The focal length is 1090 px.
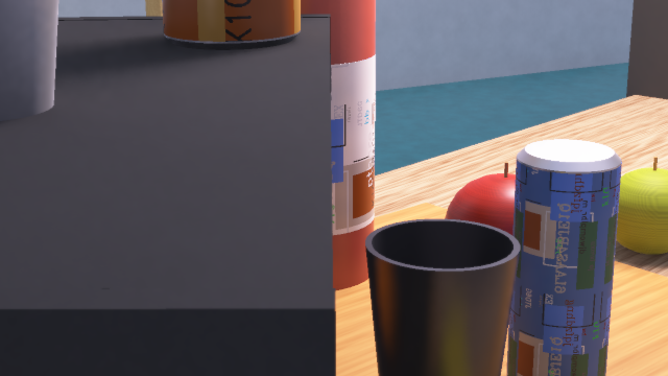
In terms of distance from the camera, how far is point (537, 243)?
0.563 m

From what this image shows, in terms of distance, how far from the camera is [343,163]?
0.715 metres

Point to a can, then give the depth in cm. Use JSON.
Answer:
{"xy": [563, 268], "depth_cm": 56.0}

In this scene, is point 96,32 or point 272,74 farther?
point 96,32

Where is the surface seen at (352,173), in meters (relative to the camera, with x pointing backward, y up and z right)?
(-0.721, 0.009, 0.012)

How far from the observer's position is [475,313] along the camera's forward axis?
48.3 cm

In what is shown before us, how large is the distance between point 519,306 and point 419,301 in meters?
0.119

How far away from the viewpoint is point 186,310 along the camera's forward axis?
23.6 cm

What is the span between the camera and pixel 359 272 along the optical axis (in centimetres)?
74.6

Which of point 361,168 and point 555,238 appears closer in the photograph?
point 555,238

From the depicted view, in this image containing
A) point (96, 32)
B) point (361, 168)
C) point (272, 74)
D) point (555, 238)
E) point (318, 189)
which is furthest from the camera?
point (361, 168)

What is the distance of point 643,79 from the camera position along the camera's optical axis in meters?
1.320

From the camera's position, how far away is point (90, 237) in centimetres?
28.2

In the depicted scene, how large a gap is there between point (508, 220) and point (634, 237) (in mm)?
129

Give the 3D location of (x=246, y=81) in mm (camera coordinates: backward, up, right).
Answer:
(-477, 47, -38)

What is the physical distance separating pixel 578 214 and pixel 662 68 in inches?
31.83

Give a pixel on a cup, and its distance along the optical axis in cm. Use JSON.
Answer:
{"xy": [439, 327], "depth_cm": 48.3}

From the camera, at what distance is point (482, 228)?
1.736ft

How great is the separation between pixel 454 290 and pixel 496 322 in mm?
30
